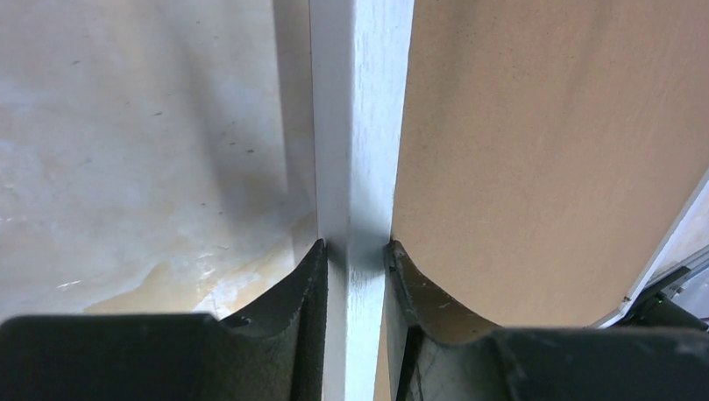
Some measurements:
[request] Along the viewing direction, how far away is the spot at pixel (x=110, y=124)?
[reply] Approximately 9.6 centimeters.
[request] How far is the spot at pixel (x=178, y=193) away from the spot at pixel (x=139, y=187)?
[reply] It's about 1.0 centimeters.
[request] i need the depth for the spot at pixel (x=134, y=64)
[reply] The spot at pixel (x=134, y=64) sits about 9.2 centimeters away.
